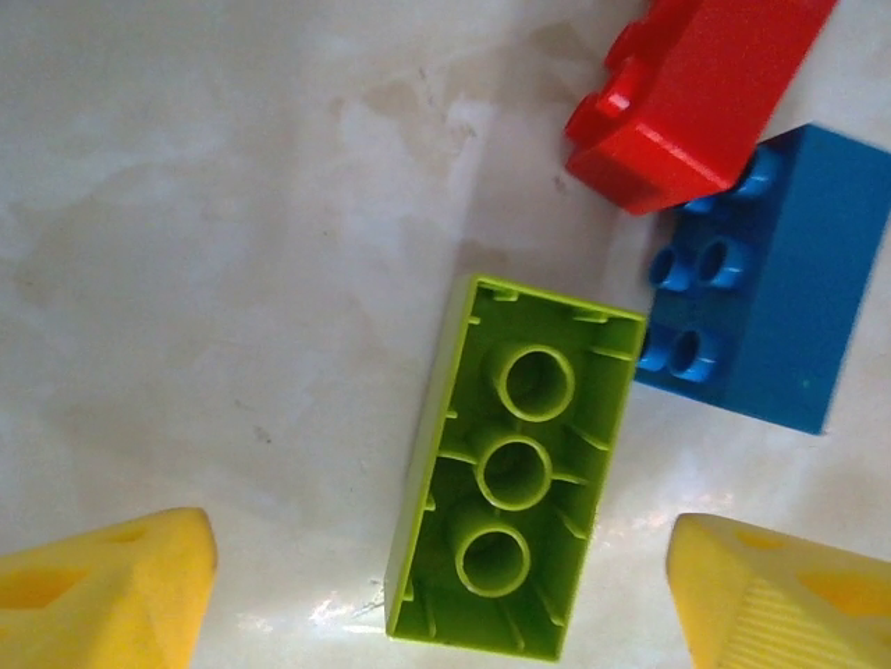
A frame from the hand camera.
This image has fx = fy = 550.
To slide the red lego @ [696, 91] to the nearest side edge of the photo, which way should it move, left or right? Right
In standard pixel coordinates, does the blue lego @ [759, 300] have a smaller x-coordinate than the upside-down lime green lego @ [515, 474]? No
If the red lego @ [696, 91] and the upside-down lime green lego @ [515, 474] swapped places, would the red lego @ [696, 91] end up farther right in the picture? No
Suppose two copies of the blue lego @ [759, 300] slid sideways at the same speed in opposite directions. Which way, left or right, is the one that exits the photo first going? Right
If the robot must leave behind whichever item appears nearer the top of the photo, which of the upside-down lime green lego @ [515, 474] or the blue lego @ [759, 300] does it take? The upside-down lime green lego
